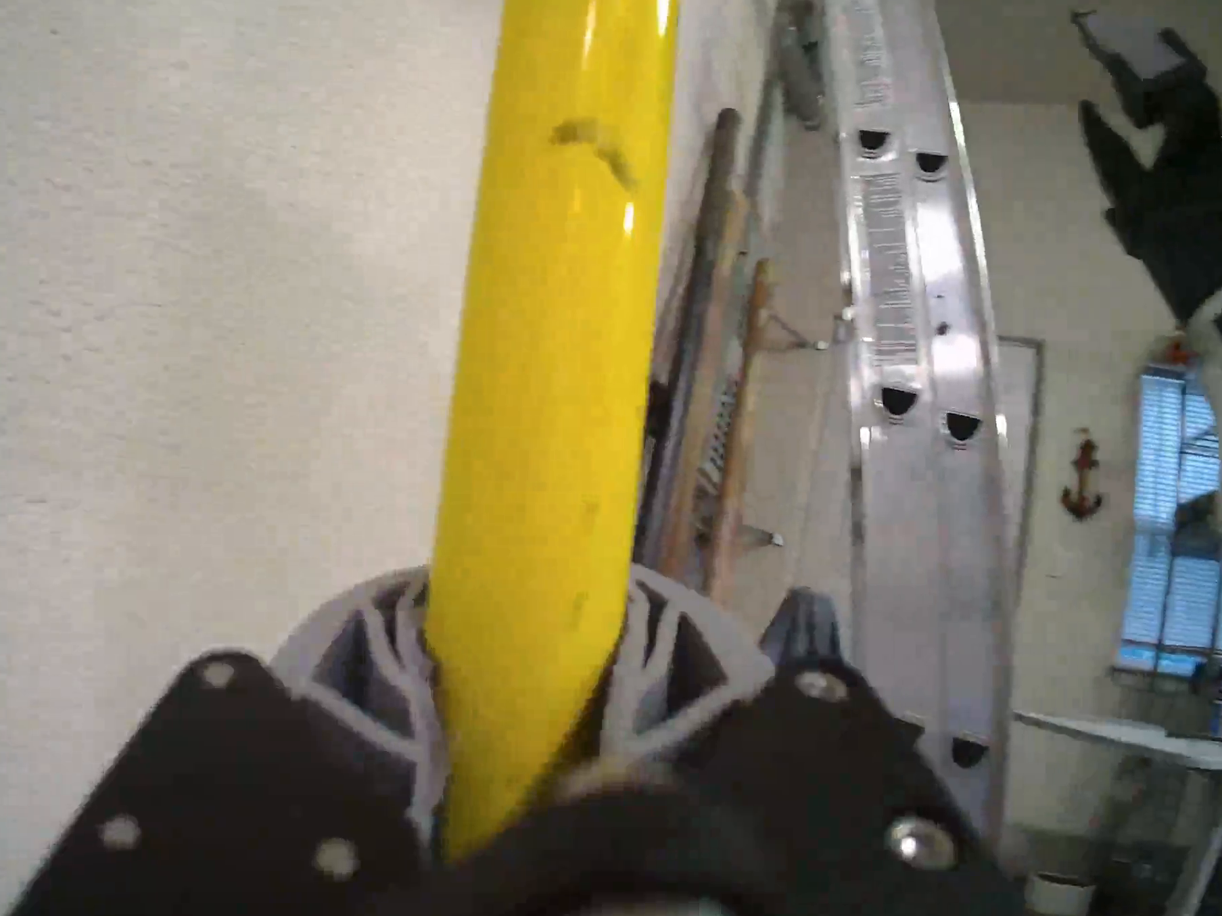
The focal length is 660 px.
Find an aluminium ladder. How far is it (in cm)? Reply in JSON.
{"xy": [932, 594], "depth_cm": 57.0}
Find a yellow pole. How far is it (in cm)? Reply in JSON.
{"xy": [541, 473], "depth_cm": 8.6}
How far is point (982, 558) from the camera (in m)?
0.563
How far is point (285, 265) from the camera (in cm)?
29.7
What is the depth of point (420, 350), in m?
0.401
